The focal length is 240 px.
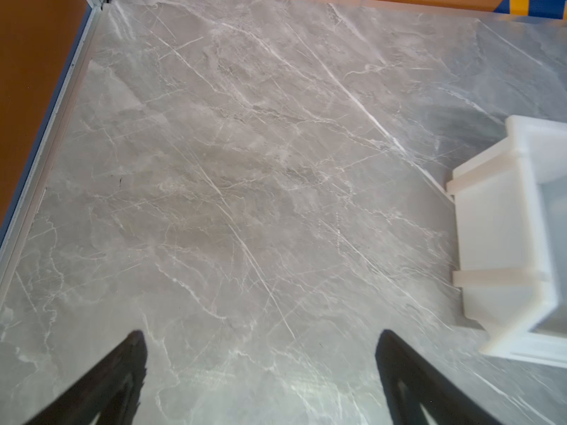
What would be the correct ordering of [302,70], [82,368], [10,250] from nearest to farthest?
[82,368]
[10,250]
[302,70]

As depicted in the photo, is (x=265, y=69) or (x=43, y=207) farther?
(x=265, y=69)

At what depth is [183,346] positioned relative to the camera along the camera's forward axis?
21.0 cm

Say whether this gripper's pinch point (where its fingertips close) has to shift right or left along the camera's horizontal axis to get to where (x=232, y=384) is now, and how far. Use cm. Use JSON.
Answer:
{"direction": "left", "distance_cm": 3.8}

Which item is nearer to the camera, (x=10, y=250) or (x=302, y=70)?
(x=10, y=250)

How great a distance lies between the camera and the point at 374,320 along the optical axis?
0.233m

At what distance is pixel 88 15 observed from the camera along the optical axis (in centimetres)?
30.7

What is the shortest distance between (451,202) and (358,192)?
102 millimetres

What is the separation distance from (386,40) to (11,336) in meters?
0.519

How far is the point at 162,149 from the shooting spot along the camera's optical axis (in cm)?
26.0

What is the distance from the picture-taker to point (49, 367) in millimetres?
195

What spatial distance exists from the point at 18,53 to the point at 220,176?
271 millimetres

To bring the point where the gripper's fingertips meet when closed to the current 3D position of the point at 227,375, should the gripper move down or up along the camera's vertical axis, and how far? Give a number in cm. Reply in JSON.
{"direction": "down", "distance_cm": 8.5}

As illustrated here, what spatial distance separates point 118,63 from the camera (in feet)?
0.941

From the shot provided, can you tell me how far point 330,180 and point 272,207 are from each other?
7.1 cm

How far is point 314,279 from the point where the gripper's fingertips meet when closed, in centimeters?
14.7

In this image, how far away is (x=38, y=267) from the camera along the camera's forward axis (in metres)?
0.216

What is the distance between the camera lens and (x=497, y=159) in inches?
8.57

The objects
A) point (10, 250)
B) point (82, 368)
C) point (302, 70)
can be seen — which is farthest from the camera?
point (302, 70)

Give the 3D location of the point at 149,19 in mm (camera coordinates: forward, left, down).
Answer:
(310, 185, -248)

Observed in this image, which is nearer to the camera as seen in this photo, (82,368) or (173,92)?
(82,368)

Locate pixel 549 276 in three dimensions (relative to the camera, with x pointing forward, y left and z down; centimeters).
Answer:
(17.5, -17.8, 4.0)

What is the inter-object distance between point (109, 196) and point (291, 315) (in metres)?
0.220

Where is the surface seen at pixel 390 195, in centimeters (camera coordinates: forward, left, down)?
(26.9, -11.6, -1.7)

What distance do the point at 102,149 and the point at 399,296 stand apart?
0.348 metres

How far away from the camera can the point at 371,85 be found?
0.309 m

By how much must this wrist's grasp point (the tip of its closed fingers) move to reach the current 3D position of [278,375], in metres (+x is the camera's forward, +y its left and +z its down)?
(0.117, -0.002, 0.086)
